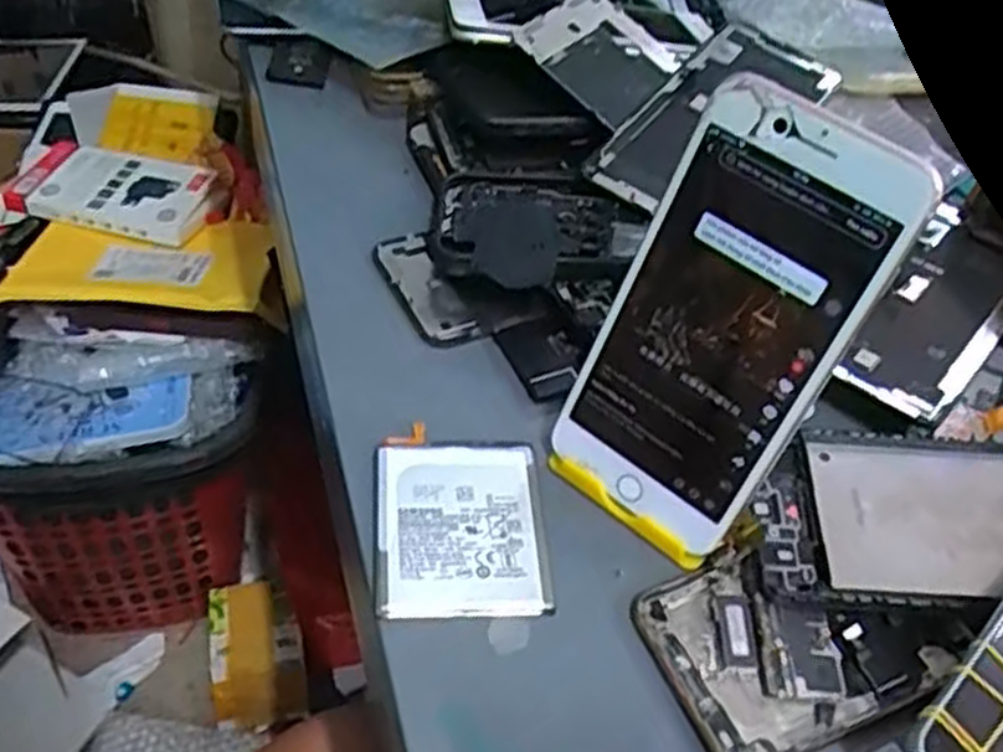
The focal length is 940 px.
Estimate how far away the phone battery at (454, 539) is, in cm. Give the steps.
Edges: (464, 443), (464, 618)
Physical span across the view ≈ 6.4 cm
Span in pixels = 618 - 443 = 175 px
Distance = focal length · physical span / span in pixels = 940 · 6.4 / 175 = 34.4 cm
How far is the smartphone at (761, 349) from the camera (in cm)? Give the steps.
Edges: (846, 119), (610, 516)
Physical span across the view ≈ 15.6 cm
Span in pixels = √((846 - 610)² + (516 - 119)²) = 462 px
Distance = focal length · physical span / span in pixels = 940 · 15.6 / 462 = 31.7 cm
